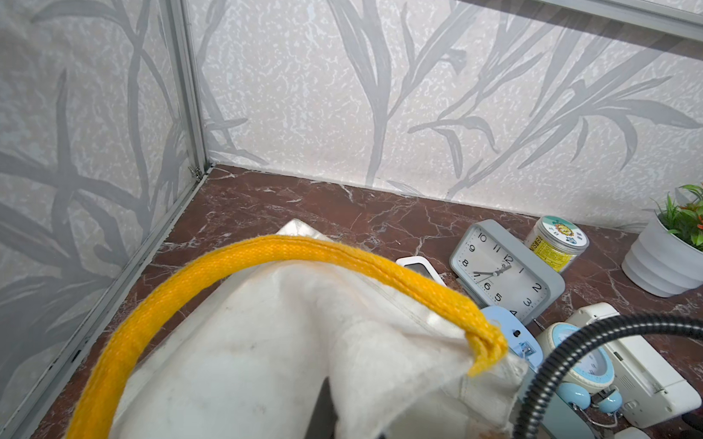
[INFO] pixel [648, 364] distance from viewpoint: 37 cm
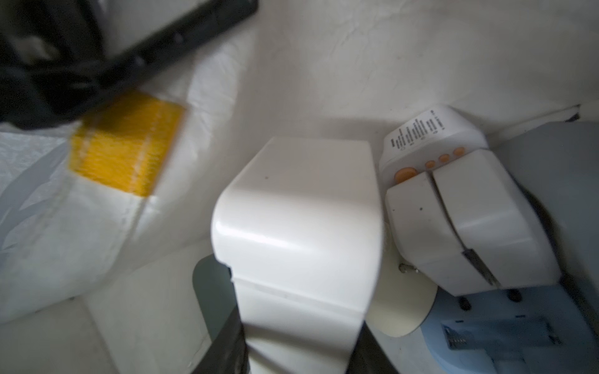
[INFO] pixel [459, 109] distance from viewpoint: 11 cm
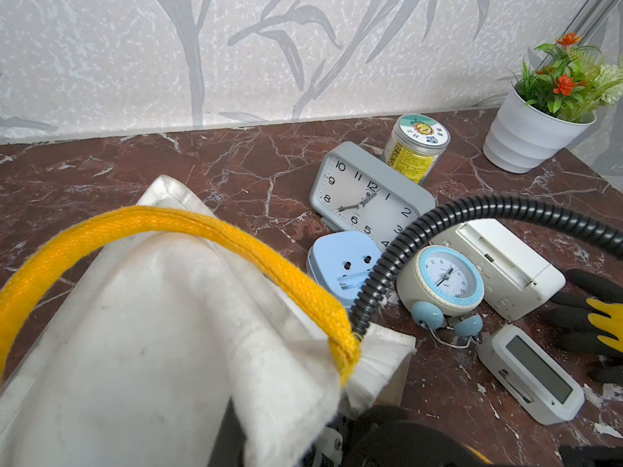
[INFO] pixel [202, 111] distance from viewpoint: 56 cm
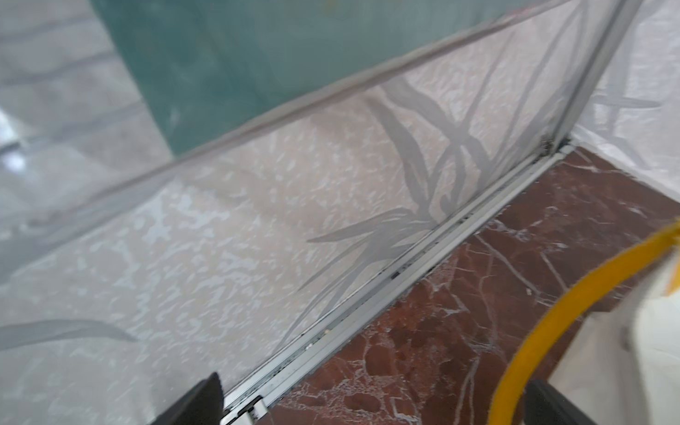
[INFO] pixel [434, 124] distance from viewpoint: 33 cm
